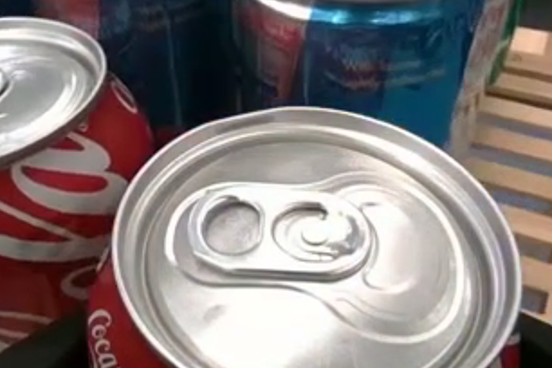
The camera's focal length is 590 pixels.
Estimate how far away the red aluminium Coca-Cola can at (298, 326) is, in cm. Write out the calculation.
True size ~ 5.8 cm
Endpoints: (89, 326), (515, 326)
Size in the image = 515 - 89 = 426 px
Depth = focal length * true size / size in the image = 590 * 5.8 / 426 = 8.0 cm
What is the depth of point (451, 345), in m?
0.076
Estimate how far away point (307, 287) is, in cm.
8.0
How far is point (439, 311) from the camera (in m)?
0.079
